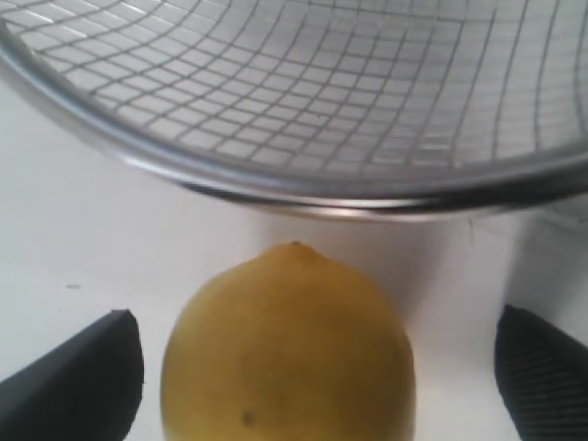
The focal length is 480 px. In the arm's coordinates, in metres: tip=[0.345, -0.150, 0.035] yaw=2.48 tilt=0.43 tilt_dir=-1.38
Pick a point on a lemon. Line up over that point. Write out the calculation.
Lemon: at (288, 365)
Where the gripper would land: (320, 343)
Error right in the image ~ 0.003 m
Error up in the image ~ 0.006 m, after correcting for the viewing angle (in raw pixels, the point is below the landing spot)
Image right, in the arm's axes = (cos(yaw), sin(yaw)) = (cos(2.48), sin(2.48)) = (-0.789, 0.614)
Image up, in the arm's axes = (-sin(yaw), cos(yaw)) = (-0.614, -0.789)
Move = error right * image right + error up * image up = 0.003 * (-0.789, 0.614) + 0.006 * (-0.614, -0.789) = (-0.006, -0.003) m
Goal = tip + move = (0.345, -0.150) + (-0.006, -0.003) = (0.339, -0.153) m
Length of the move = sqrt((-0.006)**2 + (-0.003)**2) = 0.007 m
Lined up to begin with (within 0.02 m)? 0.007 < 0.02, so yes
